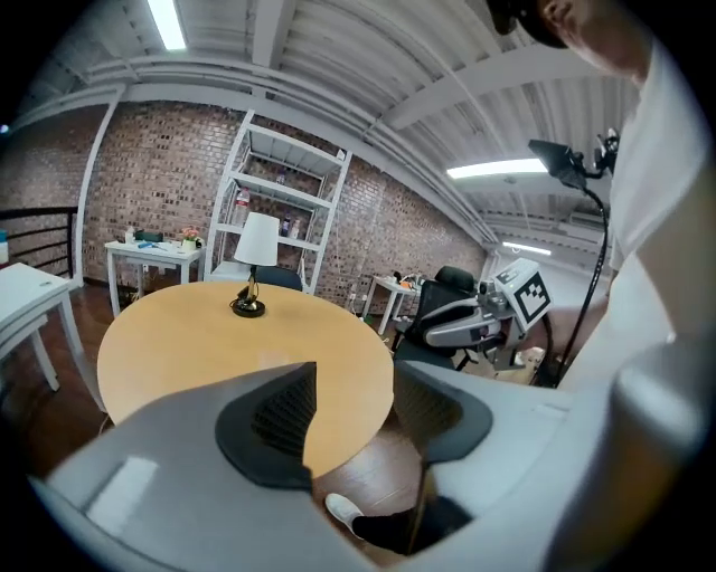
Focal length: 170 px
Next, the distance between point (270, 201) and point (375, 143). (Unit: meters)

about 1.66 m

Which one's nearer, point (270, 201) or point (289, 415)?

point (289, 415)

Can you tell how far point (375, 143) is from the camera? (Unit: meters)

about 1.99 m

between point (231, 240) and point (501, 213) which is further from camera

point (501, 213)

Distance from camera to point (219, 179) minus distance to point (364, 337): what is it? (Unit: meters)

about 0.72 m

